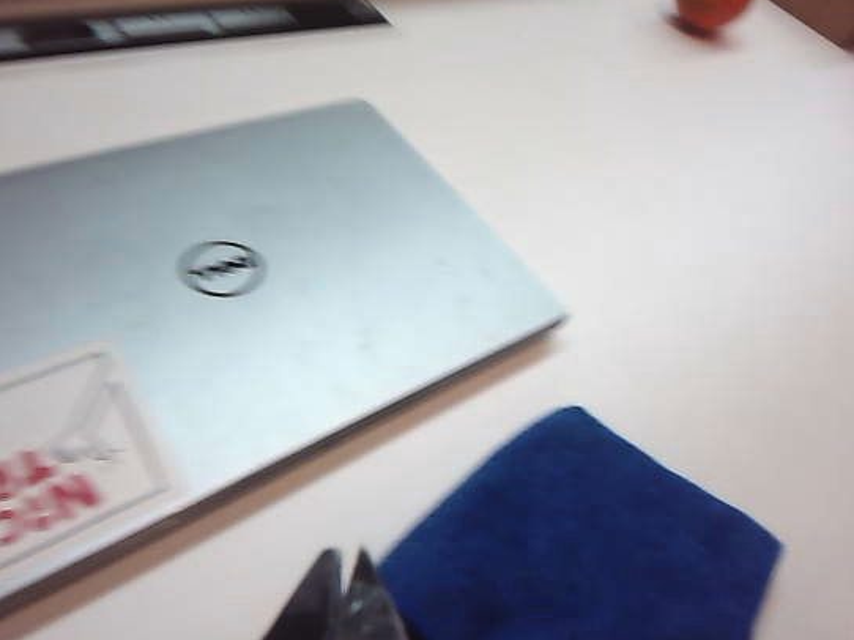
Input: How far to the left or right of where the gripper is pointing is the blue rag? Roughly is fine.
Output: 8 centimeters right
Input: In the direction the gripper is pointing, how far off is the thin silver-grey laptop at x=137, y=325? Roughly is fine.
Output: Around 22 centimeters
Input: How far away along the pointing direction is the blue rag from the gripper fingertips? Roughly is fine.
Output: Around 16 centimeters
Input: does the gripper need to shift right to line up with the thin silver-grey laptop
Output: No
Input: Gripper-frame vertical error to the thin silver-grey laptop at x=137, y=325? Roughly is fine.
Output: 10 centimeters down
